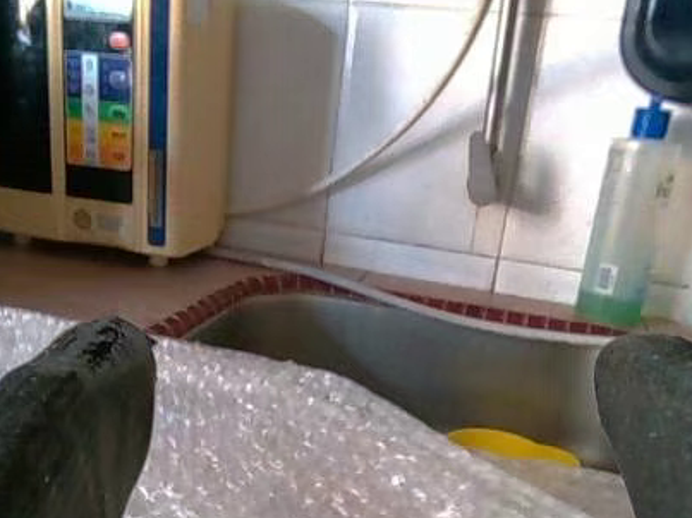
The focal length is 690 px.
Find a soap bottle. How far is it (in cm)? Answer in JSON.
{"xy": [620, 239], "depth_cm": 62.3}
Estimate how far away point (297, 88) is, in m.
0.73
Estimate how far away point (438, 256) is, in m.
0.73
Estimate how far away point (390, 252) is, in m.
0.75
